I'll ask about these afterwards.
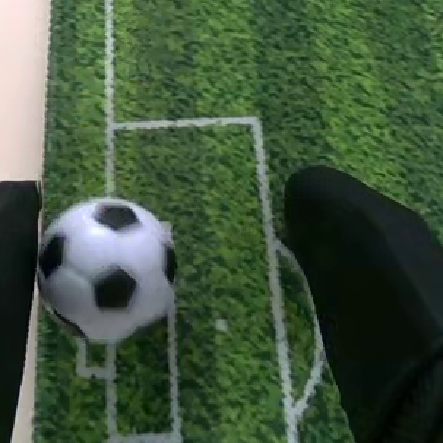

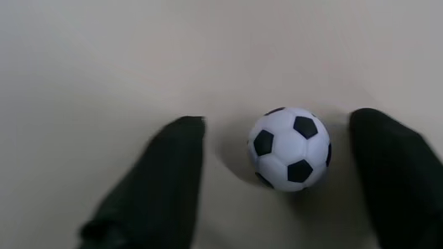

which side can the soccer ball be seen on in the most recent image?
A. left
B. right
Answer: B
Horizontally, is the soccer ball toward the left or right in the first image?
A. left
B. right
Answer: A
